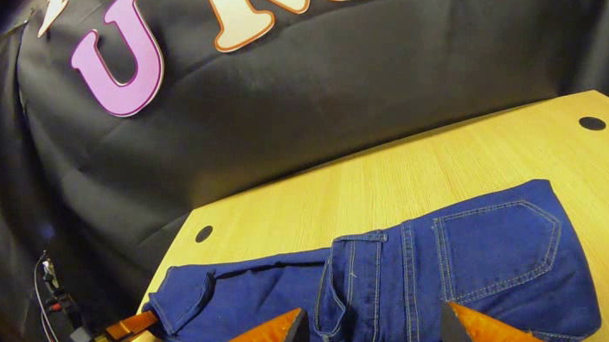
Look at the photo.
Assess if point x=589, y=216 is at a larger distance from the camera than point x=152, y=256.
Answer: no
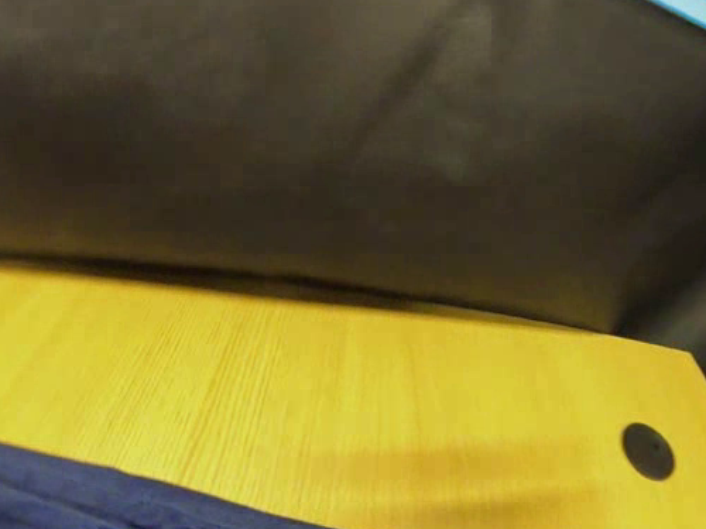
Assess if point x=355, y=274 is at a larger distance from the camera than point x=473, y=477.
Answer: yes
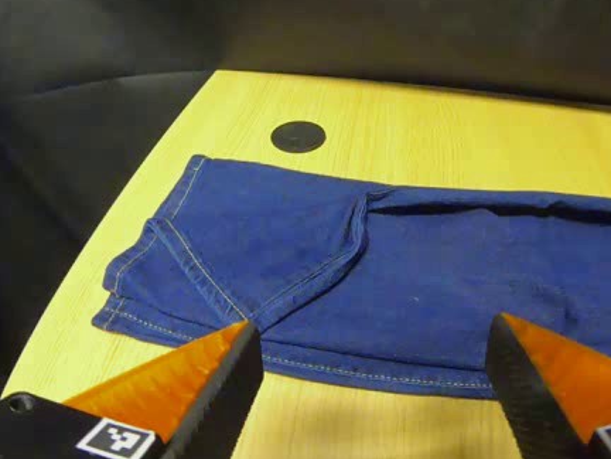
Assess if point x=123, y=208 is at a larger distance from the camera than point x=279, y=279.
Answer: yes
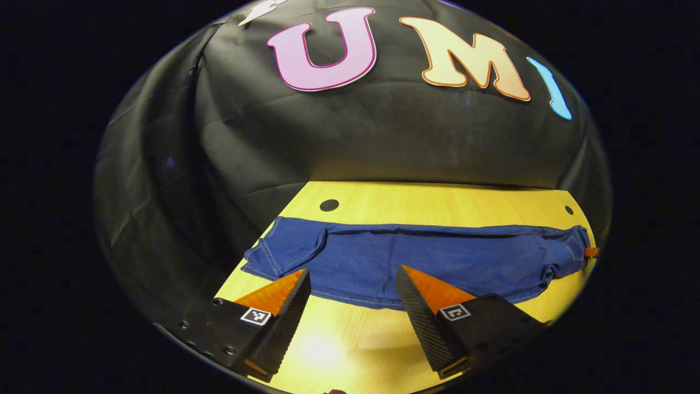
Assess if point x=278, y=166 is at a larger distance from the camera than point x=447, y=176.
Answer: yes
